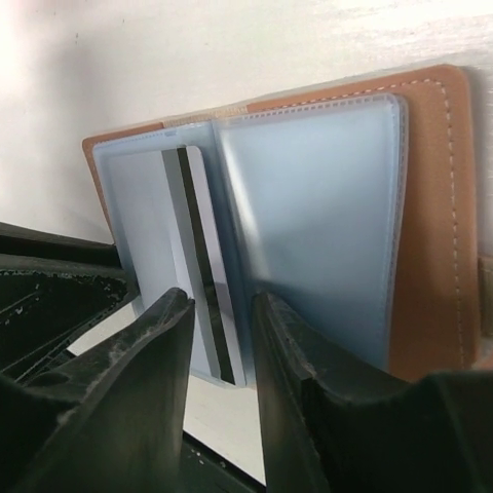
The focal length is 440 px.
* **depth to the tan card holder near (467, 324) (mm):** 104
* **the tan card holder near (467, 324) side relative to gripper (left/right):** right
